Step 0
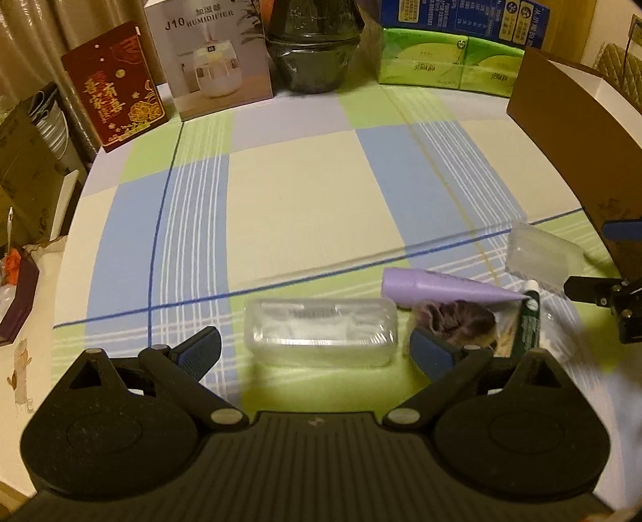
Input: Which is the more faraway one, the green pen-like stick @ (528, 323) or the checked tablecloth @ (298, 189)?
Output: the checked tablecloth
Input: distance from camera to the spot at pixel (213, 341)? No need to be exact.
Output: 129 mm
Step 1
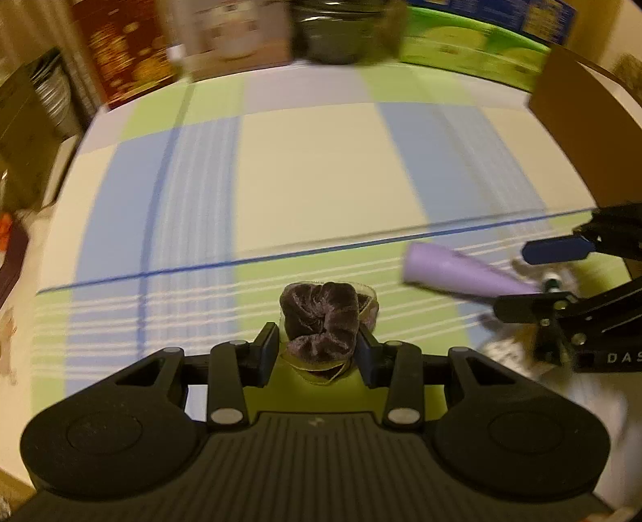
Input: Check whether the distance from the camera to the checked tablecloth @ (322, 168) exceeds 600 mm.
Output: no
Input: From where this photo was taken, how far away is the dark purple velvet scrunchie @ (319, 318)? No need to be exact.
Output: 140 mm
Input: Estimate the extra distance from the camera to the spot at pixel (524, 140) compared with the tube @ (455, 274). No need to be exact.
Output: 115 mm
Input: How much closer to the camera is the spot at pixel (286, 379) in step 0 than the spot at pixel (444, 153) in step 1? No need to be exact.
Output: 71 mm
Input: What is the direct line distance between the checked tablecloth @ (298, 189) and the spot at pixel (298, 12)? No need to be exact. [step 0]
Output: 228 mm
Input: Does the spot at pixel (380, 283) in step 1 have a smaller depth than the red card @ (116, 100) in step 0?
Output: yes
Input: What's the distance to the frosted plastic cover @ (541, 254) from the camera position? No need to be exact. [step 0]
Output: 209 mm
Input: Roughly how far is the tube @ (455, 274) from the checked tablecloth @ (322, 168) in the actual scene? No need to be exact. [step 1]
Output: 140 mm
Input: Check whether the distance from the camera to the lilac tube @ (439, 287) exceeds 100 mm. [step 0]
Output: yes
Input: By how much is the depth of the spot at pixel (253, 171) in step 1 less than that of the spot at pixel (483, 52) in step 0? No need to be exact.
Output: 78 mm
